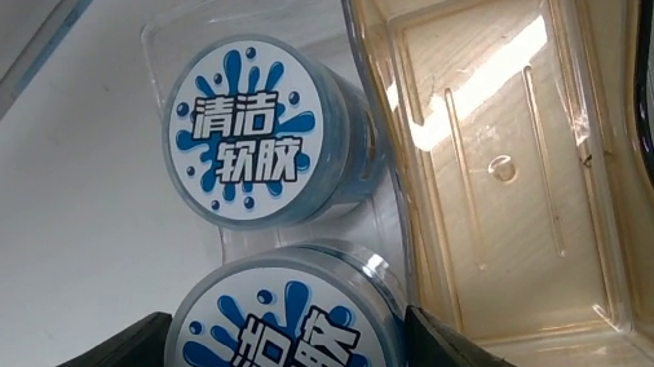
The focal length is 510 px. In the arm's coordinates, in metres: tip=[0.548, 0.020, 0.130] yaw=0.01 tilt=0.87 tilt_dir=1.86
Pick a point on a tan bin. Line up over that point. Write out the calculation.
Tan bin: at (512, 162)
Spot straight below the gripper: (289, 321)
Offset right in the image ≈ 0.067 m
Offset up in the image ≈ 0.054 m
Image right, in the arm's axes = (cos(yaw), sin(yaw)) = (cos(0.01), sin(0.01)) = (1.000, 0.010)
Image up, in the arm's axes = (-sin(yaw), cos(yaw)) = (-0.010, 1.000)
Move = offset right × image right + offset up × image up = 0.067 × (1.000, 0.010) + 0.054 × (-0.010, 1.000) = (0.066, 0.055) m
Target = tip + move = (0.548, 0.020) + (0.066, 0.055) = (0.614, 0.075) m
Distance to move = √(0.066² + 0.055²) = 0.086 m
Lined up before the move (within 0.02 m)? 0.086 ≥ 0.02, so no
